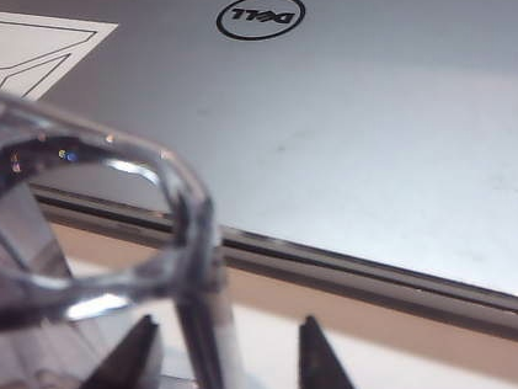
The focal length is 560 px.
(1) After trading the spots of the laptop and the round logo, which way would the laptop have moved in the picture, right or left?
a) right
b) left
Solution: b)
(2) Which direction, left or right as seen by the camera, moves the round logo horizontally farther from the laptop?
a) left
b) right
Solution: a)
